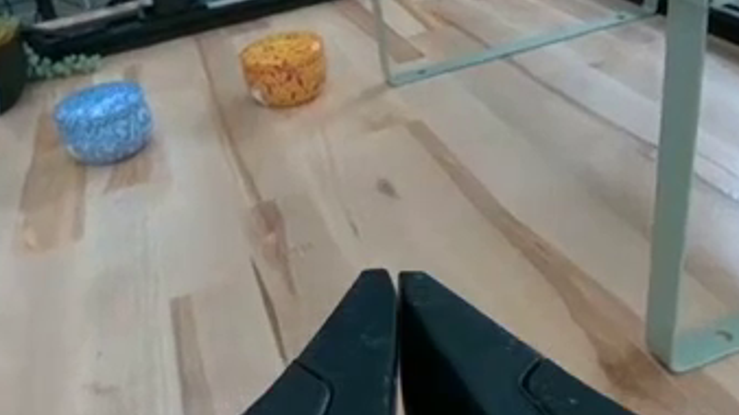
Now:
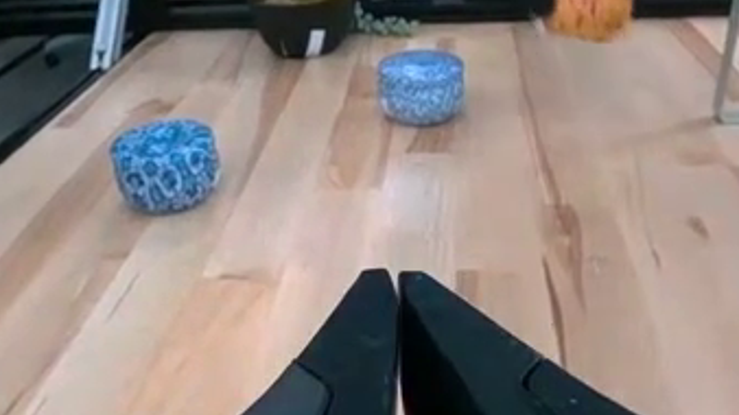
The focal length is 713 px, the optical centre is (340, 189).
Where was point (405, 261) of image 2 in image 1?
[117, 307]
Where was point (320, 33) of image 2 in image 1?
out of view
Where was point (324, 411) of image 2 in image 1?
on the gripper
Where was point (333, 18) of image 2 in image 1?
[1, 72]
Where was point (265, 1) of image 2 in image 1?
out of view
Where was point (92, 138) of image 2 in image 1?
out of view
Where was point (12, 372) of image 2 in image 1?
out of view
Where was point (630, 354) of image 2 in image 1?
hidden
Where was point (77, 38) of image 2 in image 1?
out of view
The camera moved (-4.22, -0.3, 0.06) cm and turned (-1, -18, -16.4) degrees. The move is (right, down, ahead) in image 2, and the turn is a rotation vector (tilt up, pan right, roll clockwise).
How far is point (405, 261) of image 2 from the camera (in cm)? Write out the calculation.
Same point in image 1: (117, 307)
Lens distortion: small
Corrected for the turn = (117, 307) rotated by (1, 18, 16.4) degrees = (324, 255)
Shift in x = 324 - 405 = -81 px
Pixels from centre = 324 - 340 = -16 px
Depth = (focal length * move right - pixels from centre * move ahead) / shift = (713 * (-4.22) - (-16) * 0.06) / (-81) = (-3008.86 - (-0.96)) / (-81) = -3007.9 / (-81) = 37.1 cm
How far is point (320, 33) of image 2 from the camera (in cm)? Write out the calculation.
Same point in image 1: out of view, so can't triangulate
Depth: about 63.8 cm
